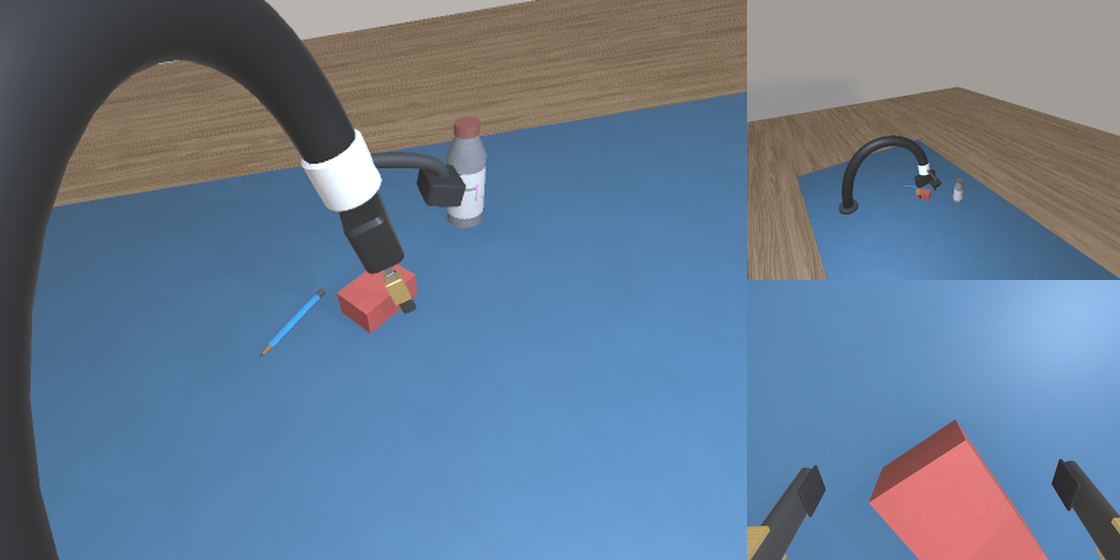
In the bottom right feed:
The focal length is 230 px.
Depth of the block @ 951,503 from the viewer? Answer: 97 mm
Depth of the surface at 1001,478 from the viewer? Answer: 131 mm
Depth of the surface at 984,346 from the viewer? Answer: 112 mm
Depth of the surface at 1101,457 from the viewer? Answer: 130 mm
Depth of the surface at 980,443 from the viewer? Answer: 125 mm
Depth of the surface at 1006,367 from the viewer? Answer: 115 mm
